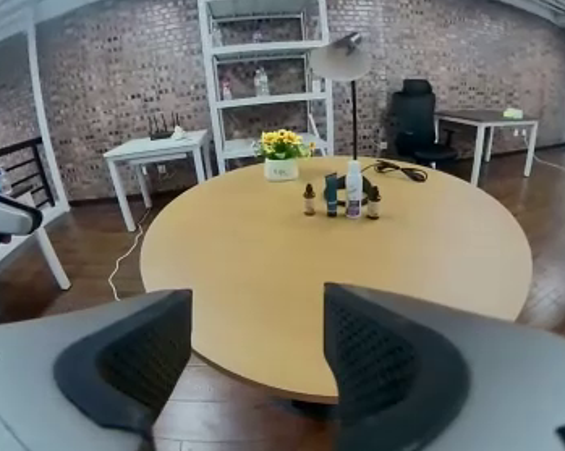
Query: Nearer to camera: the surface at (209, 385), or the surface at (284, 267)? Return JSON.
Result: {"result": "surface at (284, 267)"}
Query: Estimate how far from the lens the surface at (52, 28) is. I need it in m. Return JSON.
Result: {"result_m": 1.46}
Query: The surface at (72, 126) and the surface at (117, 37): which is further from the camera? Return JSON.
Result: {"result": "surface at (72, 126)"}
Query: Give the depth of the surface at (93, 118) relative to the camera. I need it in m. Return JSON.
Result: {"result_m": 2.10}
